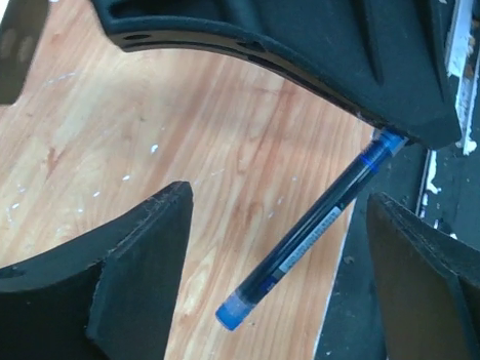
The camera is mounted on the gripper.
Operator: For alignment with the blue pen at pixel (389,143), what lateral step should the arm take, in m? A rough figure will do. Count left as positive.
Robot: -0.04
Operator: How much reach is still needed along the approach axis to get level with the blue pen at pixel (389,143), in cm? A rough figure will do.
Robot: 2
